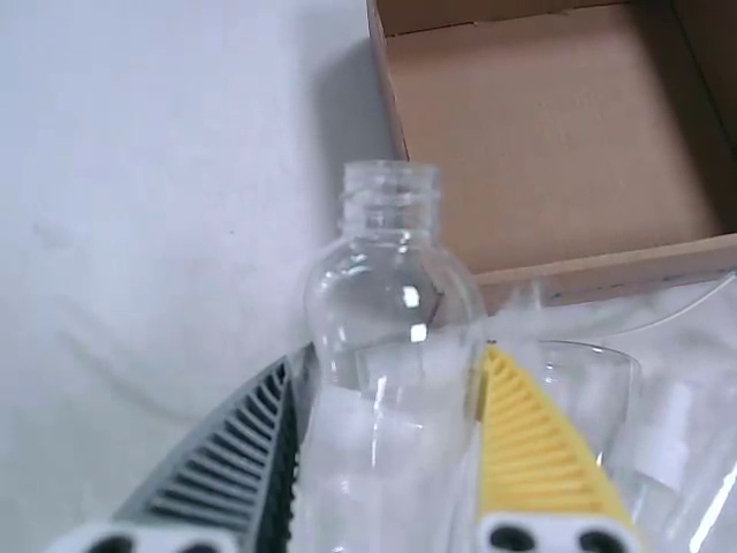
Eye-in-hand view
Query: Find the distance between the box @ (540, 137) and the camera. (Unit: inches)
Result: 10.0
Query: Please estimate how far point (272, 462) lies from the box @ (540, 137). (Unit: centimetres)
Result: 20.8
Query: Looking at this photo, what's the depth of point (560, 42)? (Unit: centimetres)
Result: 27.1
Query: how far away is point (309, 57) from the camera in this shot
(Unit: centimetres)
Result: 27.8
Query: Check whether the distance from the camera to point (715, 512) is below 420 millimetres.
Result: yes
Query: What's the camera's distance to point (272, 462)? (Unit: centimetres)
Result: 10.8
